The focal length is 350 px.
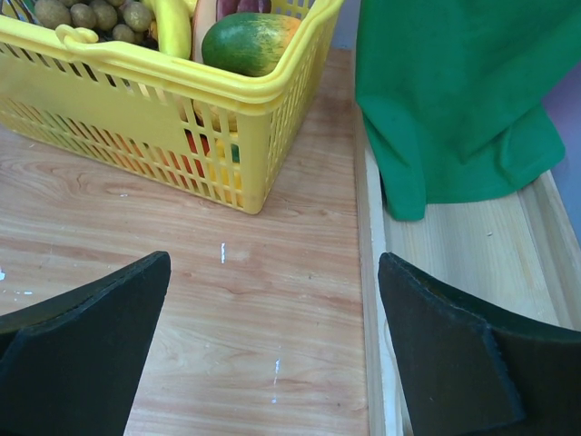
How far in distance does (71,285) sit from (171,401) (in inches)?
6.93

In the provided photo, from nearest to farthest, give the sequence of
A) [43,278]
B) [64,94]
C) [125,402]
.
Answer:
[125,402] → [64,94] → [43,278]

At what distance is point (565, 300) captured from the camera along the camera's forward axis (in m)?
0.394

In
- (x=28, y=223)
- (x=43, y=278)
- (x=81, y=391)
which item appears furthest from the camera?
(x=28, y=223)

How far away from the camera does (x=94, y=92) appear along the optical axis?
12.10 inches

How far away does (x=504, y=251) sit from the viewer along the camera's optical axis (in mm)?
436

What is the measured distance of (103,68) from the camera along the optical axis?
0.815ft

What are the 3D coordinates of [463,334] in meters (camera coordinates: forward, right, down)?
(0.079, 0.040, 0.027)

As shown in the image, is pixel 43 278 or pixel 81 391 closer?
pixel 81 391

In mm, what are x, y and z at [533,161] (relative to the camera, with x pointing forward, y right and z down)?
(443, 312, -69)

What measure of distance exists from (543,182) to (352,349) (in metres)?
0.315

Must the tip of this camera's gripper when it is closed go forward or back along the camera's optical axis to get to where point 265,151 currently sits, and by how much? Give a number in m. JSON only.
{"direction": "forward", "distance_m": 0.166}

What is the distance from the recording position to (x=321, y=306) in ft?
1.312

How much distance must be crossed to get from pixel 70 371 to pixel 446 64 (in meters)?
0.432

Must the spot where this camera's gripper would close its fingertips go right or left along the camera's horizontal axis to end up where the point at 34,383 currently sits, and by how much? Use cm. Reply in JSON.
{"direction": "left", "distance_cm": 4.5}

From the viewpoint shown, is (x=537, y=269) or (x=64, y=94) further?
(x=537, y=269)

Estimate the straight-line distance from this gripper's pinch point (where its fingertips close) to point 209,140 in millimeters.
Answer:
194

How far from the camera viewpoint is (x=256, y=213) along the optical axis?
1.434 ft

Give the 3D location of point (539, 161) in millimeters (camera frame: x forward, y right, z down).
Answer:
(440, 317, -68)

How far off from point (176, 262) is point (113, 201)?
124mm

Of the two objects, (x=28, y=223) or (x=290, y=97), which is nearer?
(x=290, y=97)

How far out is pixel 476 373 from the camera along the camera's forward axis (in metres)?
0.073

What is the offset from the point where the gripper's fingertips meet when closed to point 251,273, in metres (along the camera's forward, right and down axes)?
(0.266, -0.036, 0.049)

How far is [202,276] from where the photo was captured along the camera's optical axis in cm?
41.1

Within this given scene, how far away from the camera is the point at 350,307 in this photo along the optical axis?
1.316 feet

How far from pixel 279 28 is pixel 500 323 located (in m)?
0.360

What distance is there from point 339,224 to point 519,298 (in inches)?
8.87
